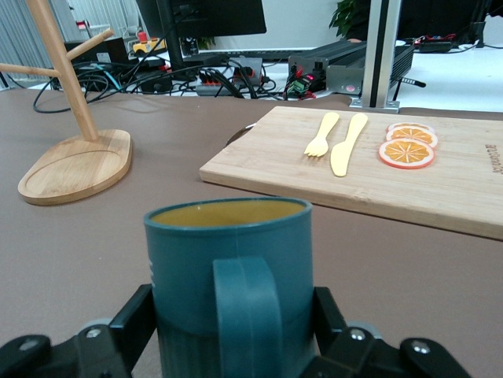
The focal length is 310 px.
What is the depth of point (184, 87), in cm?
81.0
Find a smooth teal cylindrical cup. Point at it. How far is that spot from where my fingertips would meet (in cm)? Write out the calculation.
Where the fingertips would meet: pixel (234, 307), depth ≈ 16.4 cm
Smooth teal cylindrical cup: pixel (231, 259), depth ≈ 11.0 cm
Ahead = object depth - fingertip depth = 11.0 - 16.4 = -5.4 cm
Right of the fingertips ≈ 0.2 cm
Down from the fingertips ≈ -3.8 cm
Distance = √(ahead² + right² + down²) = √((-5.4)² + 0.2² + (-3.8)²) = 6.6 cm
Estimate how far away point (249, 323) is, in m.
0.10
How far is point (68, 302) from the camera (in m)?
0.23
